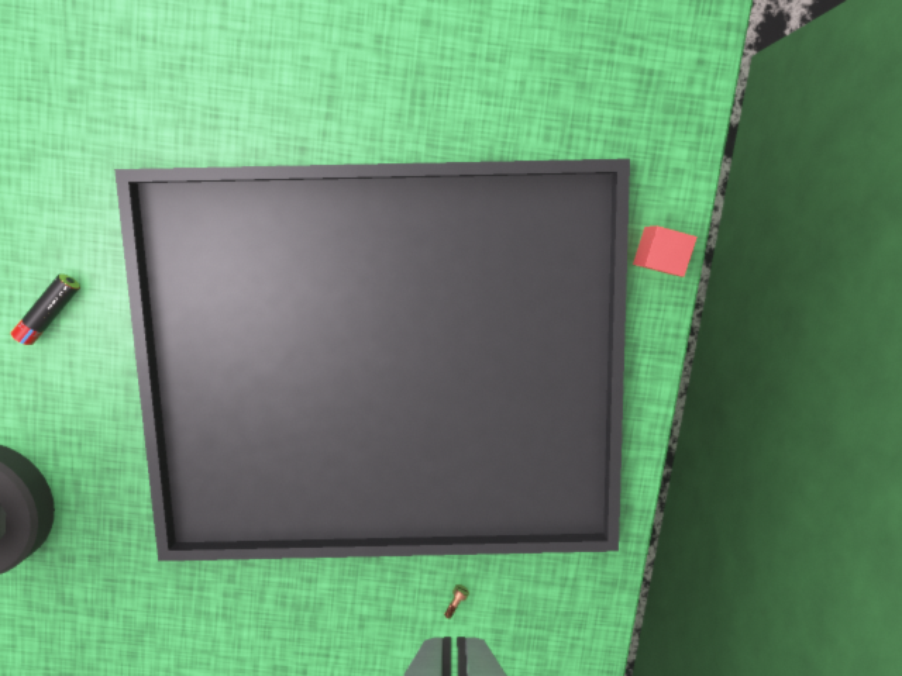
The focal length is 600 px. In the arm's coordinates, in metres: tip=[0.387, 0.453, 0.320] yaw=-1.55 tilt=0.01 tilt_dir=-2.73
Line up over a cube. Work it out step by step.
Cube: pixel (664, 251)
Where the gripper would land: (449, 359)
Error right in the picture ~ 0.129 m
Error up in the picture ~ 0.069 m
Picture right, in the arm's axes = (cos(yaw), sin(yaw)) = (cos(-1.55), sin(-1.55)) = (0.021, -1.000)
Picture up, in the arm's axes = (-sin(yaw), cos(yaw)) = (1.000, 0.021)
Move = error right * picture right + error up * picture up = 0.129 * (0.021, -1.000) + 0.069 * (1.000, 0.021) = (0.072, -0.128) m
Goal = tip + move = (0.387, 0.453) + (0.072, -0.128) = (0.459, 0.325) m
Length of the move = sqrt(0.072**2 + (-0.128)**2) = 0.147 m
Lined up before moving (within 0.02 m)? 0.147 >= 0.02, so no
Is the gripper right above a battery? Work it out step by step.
Battery: pixel (45, 309)
Where the gripper would land: (449, 359)
Error right in the picture ~ -0.252 m
Error up in the picture ~ 0.036 m
Picture right, in the arm's axes = (cos(yaw), sin(yaw)) = (cos(-1.55), sin(-1.55)) = (0.021, -1.000)
Picture up, in the arm's axes = (-sin(yaw), cos(yaw)) = (1.000, 0.021)
Move = error right * picture right + error up * picture up = -0.252 * (0.021, -1.000) + 0.036 * (1.000, 0.021) = (0.031, 0.253) m
Goal = tip + move = (0.387, 0.453) + (0.031, 0.253) = (0.418, 0.706) m
Length of the move = sqrt(0.031**2 + 0.253**2) = 0.255 m
Lined up (within 0.02 m)? 0.255 >= 0.02, so no
